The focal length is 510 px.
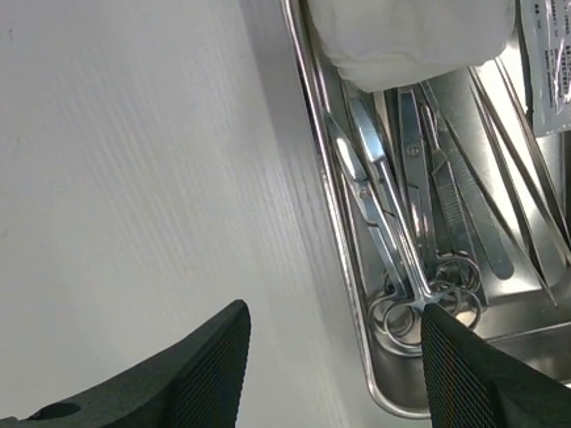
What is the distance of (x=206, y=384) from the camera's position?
101 mm

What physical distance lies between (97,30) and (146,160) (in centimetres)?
6.1

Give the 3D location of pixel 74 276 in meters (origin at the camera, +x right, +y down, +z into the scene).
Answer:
(-0.113, 0.034, 0.287)

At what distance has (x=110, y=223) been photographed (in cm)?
27.5

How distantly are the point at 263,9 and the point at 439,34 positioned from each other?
8.1cm

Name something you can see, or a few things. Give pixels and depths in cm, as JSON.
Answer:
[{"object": "tray", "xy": [540, 344], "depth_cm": 28.1}]

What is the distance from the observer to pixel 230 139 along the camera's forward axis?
0.256 m

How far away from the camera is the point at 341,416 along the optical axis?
1.037ft

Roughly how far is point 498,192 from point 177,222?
0.547ft

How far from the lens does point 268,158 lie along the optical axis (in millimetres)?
258

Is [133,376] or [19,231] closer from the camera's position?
[133,376]

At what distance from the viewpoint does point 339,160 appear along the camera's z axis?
25.3cm

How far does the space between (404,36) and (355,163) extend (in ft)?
0.231

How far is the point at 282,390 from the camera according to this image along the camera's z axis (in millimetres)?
310

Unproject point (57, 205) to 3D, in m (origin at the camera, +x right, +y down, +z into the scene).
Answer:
(-0.115, -0.004, 0.272)

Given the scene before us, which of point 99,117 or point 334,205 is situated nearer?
point 334,205

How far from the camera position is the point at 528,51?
0.760 feet

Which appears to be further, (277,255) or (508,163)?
(277,255)
